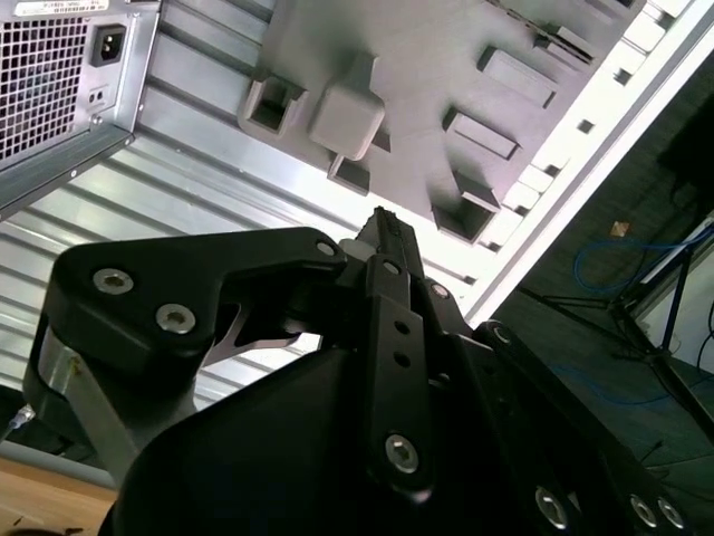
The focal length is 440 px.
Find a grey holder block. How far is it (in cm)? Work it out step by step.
Position in the image: (271, 106)
Opposite edges: (249, 91), (295, 116)
Size in pixels = sqrt((295 - 249)^2 + (116 - 91)^2) = 52 px
Physical size: about 3.4 cm
Distance = focal length * physical size / size in pixels = 440 * 3.4 / 52 = 28.8 cm
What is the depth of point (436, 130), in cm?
33.3
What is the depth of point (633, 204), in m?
1.238
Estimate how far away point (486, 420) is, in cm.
8.0
